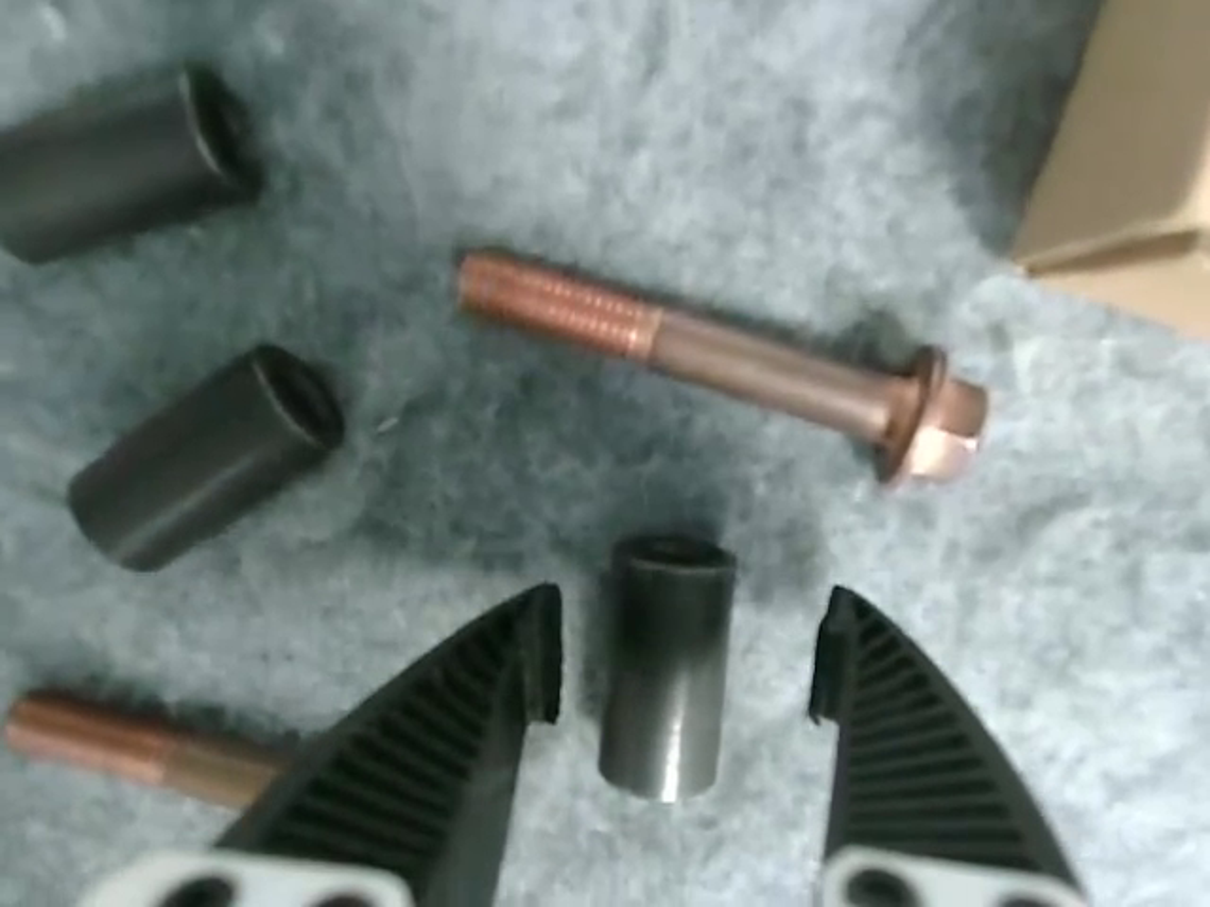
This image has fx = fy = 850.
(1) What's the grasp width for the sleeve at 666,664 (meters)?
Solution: 0.016m
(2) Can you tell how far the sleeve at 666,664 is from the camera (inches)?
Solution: 4.5in
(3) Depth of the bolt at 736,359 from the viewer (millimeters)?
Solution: 114mm
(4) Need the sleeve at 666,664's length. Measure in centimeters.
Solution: 3.6cm
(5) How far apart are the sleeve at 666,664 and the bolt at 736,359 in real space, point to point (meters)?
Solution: 0.042m
